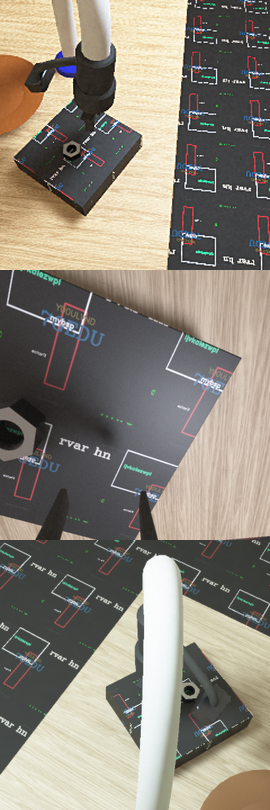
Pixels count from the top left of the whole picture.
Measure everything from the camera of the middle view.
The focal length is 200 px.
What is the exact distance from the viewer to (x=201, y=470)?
0.694 feet

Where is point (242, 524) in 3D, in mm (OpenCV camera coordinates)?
(126, 141, 244)

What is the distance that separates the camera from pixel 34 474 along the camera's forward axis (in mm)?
141

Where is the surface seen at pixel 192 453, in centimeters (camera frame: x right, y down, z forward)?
(5.7, 4.9, 20.4)

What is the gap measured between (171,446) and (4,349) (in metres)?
0.122

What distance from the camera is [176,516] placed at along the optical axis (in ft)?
0.762

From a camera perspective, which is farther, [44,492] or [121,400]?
[44,492]

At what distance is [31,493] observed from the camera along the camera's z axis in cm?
14.7

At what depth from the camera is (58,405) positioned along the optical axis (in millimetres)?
125

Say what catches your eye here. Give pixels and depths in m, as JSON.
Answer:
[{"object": "nut", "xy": [3, 437], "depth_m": 0.121}, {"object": "box", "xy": [86, 389], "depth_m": 0.122}]

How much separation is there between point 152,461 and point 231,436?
0.098m

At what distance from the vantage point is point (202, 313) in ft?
0.519

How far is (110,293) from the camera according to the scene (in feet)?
0.484

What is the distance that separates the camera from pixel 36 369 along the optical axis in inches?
4.55

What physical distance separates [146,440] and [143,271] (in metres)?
0.121

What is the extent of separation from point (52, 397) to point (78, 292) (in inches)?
2.46
